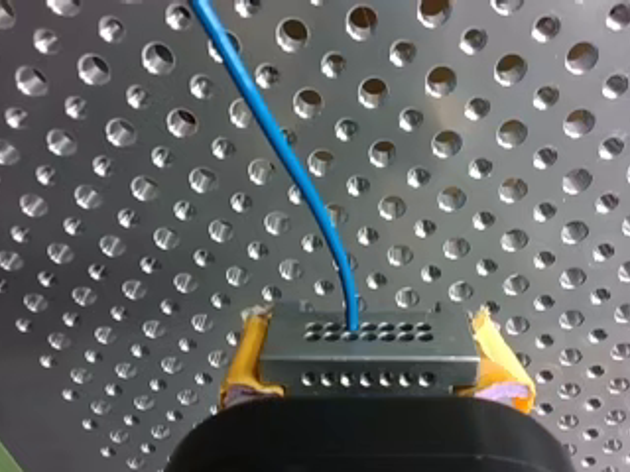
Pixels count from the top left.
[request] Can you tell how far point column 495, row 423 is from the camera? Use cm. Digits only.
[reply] 7.7
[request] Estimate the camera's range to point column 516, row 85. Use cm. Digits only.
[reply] 17.4
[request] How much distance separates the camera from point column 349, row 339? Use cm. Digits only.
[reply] 11.8
